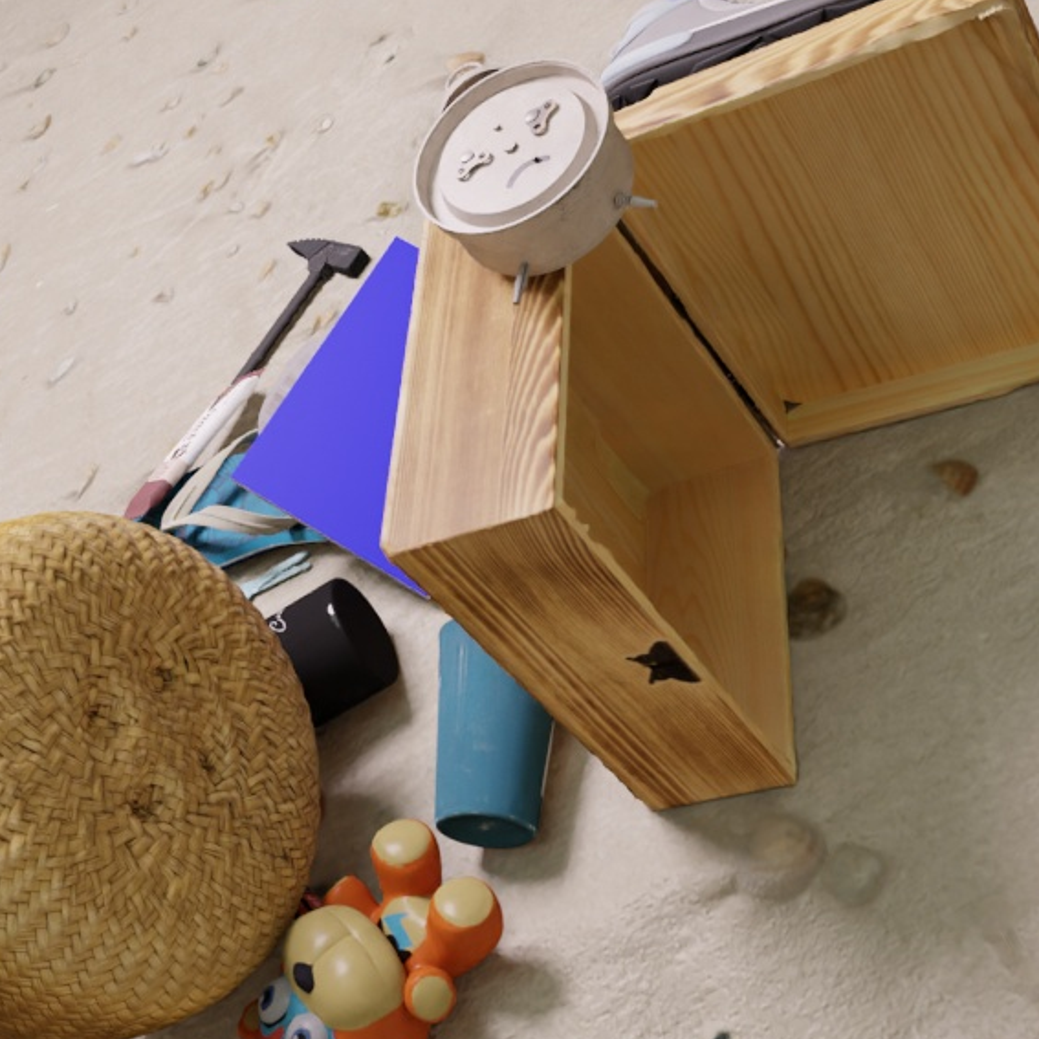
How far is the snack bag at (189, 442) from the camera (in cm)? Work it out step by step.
Endpoints: (258, 373), (132, 521)
True size ≈ 15.2 cm
Apparent size = sqrt((258 - 132)^2 + (521 - 373)^2) = 194 px
Focal length ≈ 1680 px
Depth = focal length * true size / apparent size = 1680 * 15.2 / 194 = 131.6 cm
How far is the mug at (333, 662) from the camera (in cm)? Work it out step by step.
Endpoints: (303, 595), (366, 700)
True size ≈ 8.1 cm
Apparent size = sqrt((366 - 303)^2 + (700 - 595)^2) = 122 px
Depth = focal length * true size / apparent size = 1680 * 8.1 / 122 = 111.5 cm
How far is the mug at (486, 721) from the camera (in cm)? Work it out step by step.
Endpoints: (456, 623), (449, 839)
True size ≈ 12.6 cm
Apparent size = sqrt((456 - 449)^2 + (839 - 623)^2) = 216 px
Depth = focal length * true size / apparent size = 1680 * 12.6 / 216 = 98.0 cm
